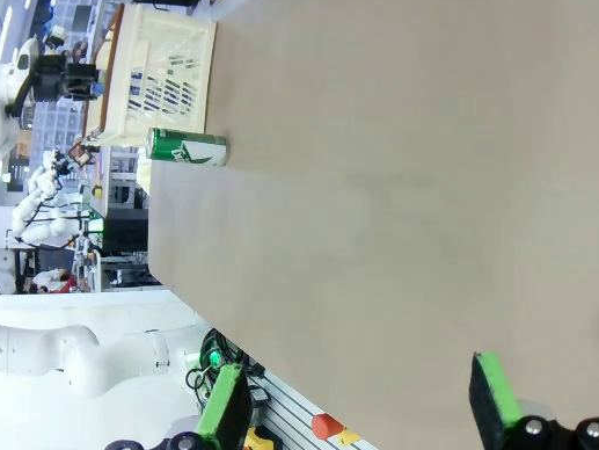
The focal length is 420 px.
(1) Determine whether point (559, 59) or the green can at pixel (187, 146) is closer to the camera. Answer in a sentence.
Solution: In this photo, of point (559, 59) and the green can at pixel (187, 146), the one closer to the camera is point (559, 59).
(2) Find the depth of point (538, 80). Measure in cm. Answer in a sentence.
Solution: Point (538, 80) lies at roughly 24.7cm from the camera.
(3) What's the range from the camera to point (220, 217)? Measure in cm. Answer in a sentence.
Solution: Point (220, 217) appears at a camera distance of 68.9cm.
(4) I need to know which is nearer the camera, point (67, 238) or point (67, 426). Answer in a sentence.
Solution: Comparing point (67, 238) with point (67, 426), the nearer to the camera is point (67, 426).
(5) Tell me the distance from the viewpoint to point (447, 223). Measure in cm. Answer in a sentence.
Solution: Point (447, 223) has a depth from the camera of 31.8cm.
